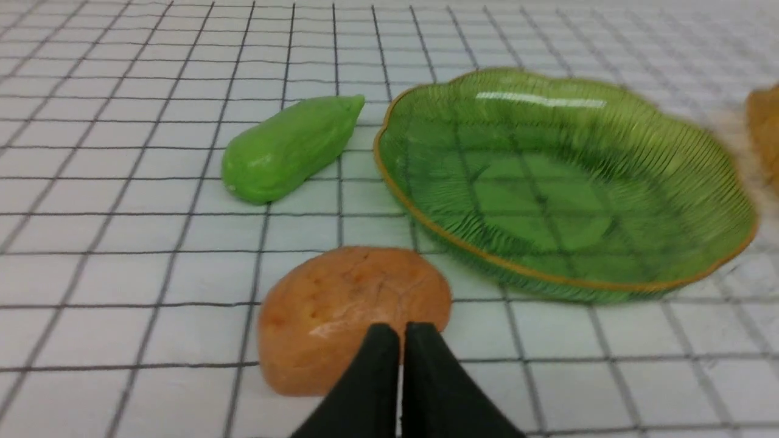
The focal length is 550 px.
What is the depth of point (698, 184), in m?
0.386
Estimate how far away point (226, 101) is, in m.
0.475
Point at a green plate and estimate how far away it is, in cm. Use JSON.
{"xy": [574, 190], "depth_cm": 40.4}
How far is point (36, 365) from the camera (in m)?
0.256
